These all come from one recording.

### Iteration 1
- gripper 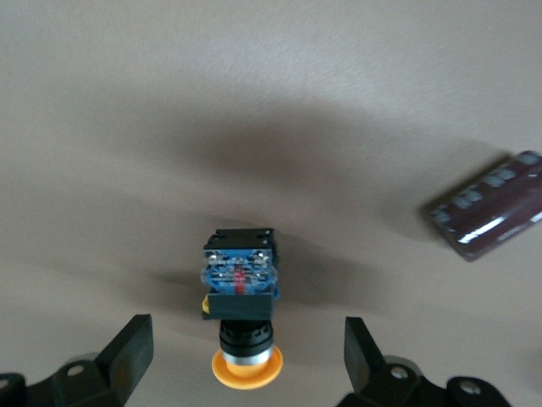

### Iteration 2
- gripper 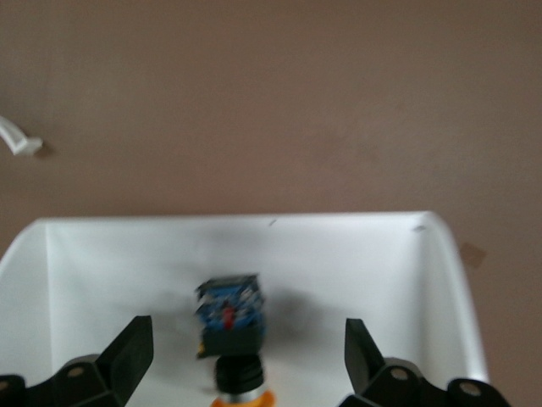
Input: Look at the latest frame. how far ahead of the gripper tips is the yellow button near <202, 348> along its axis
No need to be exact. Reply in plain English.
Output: Approx. 6 centimeters.
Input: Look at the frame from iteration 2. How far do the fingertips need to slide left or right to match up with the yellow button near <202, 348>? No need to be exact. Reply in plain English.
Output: Best guess: 4 centimeters to the left.
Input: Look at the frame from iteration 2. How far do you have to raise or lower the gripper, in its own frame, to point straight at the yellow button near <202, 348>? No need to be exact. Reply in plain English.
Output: Target offset 5 centimeters down.
